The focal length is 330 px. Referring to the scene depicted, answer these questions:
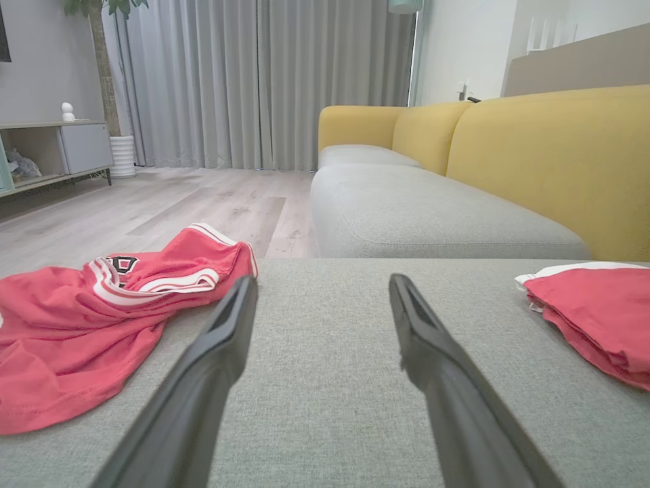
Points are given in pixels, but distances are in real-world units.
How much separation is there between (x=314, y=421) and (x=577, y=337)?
0.762 ft

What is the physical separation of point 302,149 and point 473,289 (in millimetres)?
3554

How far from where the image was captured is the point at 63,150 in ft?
7.05

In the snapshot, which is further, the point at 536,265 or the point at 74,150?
the point at 74,150

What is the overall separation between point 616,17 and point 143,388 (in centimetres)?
207.5

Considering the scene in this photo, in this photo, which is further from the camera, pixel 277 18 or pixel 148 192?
pixel 277 18

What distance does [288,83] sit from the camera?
350.3 centimetres

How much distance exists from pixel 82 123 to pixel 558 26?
2961 millimetres

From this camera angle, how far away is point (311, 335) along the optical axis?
0.29 metres

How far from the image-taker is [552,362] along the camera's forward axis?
26.4 cm

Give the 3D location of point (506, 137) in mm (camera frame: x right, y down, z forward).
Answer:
(643, -378, 1185)

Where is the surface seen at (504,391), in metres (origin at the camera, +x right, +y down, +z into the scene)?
(0.132, 0.108, 0.237)

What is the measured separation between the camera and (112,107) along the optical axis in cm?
288.9

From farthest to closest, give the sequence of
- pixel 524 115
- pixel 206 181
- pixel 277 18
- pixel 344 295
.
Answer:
pixel 277 18
pixel 206 181
pixel 524 115
pixel 344 295

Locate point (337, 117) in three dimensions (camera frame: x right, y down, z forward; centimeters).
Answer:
(10.6, -107.7, 287.3)

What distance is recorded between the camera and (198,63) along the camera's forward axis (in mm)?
3394

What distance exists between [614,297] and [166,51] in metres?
4.09

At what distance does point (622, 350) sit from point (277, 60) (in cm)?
380.2

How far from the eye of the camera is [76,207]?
2.07m

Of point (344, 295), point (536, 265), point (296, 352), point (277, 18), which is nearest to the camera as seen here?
point (296, 352)

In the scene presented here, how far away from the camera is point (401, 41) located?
11.257ft

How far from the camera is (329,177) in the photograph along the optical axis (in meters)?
1.33

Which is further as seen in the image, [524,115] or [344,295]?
[524,115]
